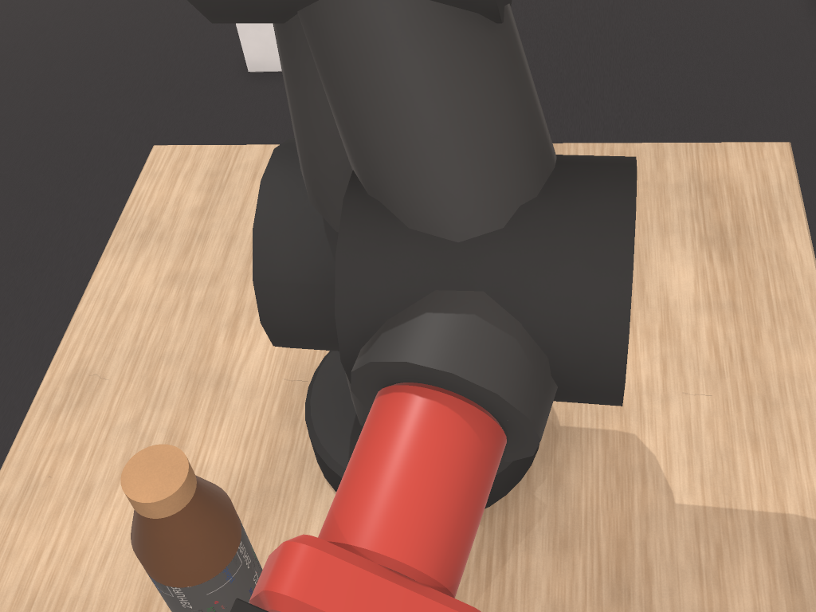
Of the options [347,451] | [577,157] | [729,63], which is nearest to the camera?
[577,157]

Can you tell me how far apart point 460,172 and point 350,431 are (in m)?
0.233

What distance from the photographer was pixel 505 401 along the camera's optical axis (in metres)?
0.368

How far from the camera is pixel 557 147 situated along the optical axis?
0.771 m

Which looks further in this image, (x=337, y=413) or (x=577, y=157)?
(x=337, y=413)

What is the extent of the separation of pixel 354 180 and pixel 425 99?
0.057m

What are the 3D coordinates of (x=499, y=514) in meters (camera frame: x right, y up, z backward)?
(0.052, -0.119, -0.556)

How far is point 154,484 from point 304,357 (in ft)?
0.782

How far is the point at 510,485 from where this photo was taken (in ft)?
1.826

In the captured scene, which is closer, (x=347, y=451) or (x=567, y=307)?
(x=567, y=307)

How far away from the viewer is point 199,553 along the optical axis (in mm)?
438

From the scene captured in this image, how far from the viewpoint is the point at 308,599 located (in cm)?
32.9

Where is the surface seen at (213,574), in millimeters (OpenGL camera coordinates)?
(-90, -124, -451)

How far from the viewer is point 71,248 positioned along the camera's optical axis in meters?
1.673

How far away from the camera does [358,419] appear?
1.843 ft

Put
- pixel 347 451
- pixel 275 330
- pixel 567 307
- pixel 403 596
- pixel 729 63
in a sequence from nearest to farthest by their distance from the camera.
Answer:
pixel 403 596 → pixel 567 307 → pixel 275 330 → pixel 347 451 → pixel 729 63

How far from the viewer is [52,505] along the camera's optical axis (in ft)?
1.942

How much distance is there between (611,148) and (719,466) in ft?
0.970

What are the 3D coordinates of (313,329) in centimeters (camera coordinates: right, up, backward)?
(-4.5, -1.1, -46.4)

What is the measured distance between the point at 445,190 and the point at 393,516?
124mm

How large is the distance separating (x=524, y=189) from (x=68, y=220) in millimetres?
1493

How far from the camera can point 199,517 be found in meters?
0.435
